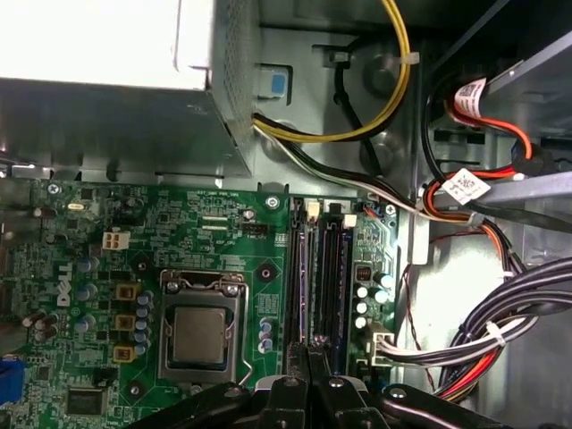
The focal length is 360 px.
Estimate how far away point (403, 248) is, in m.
0.228
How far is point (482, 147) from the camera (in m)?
0.227
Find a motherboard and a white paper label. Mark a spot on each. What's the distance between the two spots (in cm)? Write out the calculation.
Motherboard: pixel (147, 295), depth ≈ 20.9 cm
White paper label: pixel (463, 187), depth ≈ 14.8 cm
Difference in the image plane ≈ 16.7 cm
Depth difference = 20.9 - 14.8 = 6.1 cm
Total distance = √(difference in the image plane² + depth difference²) = √(16.7² + 6.1²) = 17.8 cm
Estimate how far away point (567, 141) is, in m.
0.228
